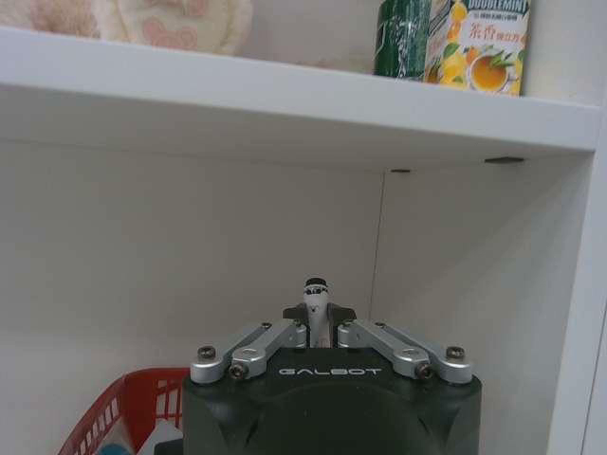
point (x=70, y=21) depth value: 21.3 centimeters
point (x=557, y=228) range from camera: 17.2 centimeters
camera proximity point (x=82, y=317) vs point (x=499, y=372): point (x=499, y=372)
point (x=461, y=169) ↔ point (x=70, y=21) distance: 25.9 centimeters
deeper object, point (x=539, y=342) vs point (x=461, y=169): point (x=461, y=169)
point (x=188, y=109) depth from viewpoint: 13.8 centimeters
